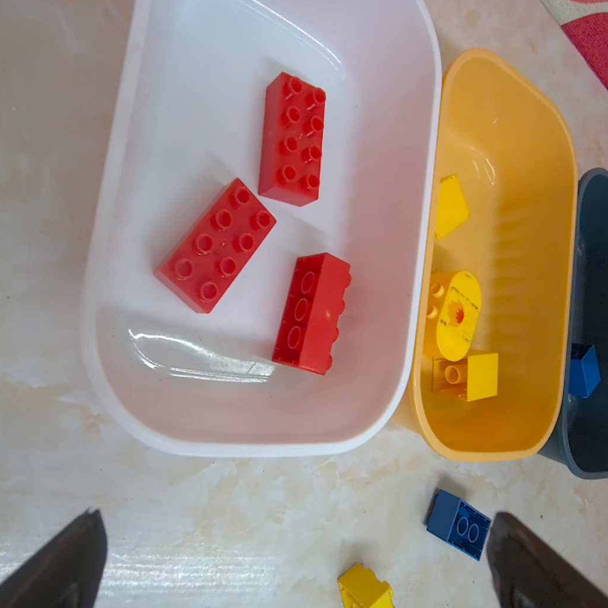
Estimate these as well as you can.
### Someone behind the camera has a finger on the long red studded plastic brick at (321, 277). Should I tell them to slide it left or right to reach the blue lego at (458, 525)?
right

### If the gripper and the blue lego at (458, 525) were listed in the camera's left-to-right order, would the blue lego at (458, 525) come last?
yes

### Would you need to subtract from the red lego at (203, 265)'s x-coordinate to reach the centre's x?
no

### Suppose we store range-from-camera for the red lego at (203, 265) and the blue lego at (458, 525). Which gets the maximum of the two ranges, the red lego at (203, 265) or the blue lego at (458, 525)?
the blue lego

